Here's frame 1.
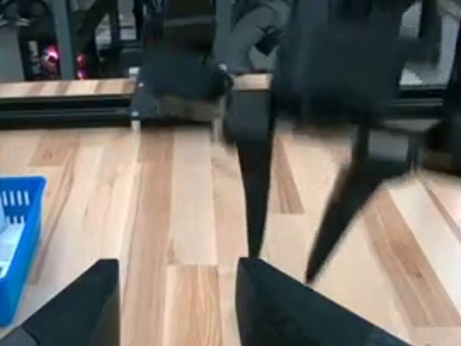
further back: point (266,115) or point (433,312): point (433,312)
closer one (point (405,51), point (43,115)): point (405,51)
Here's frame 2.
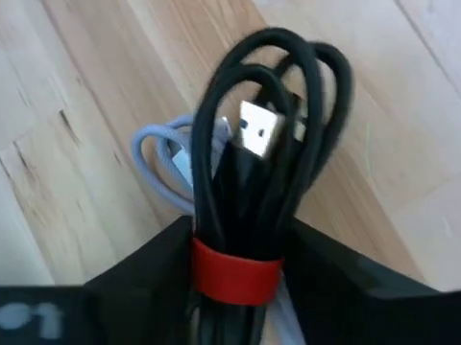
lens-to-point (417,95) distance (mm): 122
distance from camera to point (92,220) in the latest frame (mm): 132
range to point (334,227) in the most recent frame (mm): 122
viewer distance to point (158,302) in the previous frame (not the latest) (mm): 455
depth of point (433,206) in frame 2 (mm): 119
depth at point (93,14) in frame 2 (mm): 137
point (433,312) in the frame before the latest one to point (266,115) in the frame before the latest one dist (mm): 258
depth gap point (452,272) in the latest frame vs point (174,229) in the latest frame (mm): 27
